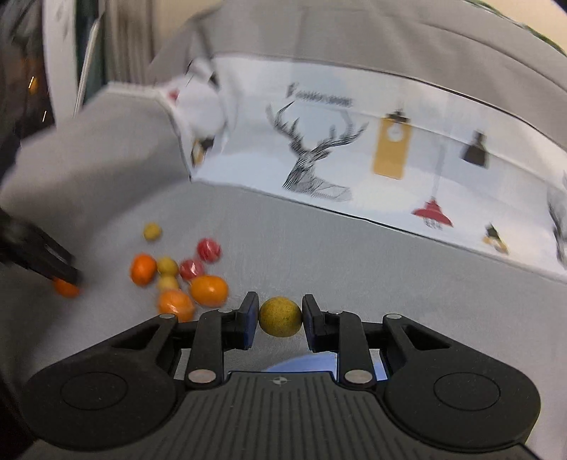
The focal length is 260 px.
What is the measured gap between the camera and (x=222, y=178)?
487 millimetres

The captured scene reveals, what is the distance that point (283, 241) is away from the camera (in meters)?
0.366

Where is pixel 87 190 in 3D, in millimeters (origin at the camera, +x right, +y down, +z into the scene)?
(-260, -54, 281)

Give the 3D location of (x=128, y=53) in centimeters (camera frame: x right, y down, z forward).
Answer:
(-51.9, -60.1, 63.2)

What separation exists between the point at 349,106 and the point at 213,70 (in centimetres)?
29.9

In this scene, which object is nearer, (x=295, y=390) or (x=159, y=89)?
(x=295, y=390)

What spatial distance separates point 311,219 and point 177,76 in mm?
523

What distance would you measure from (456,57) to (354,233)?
392 mm

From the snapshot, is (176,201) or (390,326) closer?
(390,326)

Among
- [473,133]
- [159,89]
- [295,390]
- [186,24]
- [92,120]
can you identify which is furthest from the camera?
[186,24]

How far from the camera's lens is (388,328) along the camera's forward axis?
0.083 meters

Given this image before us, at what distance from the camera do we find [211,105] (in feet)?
1.555

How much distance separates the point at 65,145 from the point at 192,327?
1.124ft

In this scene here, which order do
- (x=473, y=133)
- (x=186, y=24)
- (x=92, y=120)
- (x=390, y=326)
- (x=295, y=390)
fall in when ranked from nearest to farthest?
(x=295, y=390)
(x=390, y=326)
(x=92, y=120)
(x=473, y=133)
(x=186, y=24)

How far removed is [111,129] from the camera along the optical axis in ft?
1.016

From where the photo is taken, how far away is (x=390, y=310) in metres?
0.284

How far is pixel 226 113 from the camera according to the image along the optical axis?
1.646ft

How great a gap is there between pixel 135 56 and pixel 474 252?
3.580 feet

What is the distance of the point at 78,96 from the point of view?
495 mm

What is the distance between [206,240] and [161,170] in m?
0.179

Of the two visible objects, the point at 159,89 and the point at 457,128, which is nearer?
the point at 457,128

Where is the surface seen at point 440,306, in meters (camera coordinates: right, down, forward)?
(0.199, 0.095, 0.283)

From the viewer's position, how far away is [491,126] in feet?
1.153
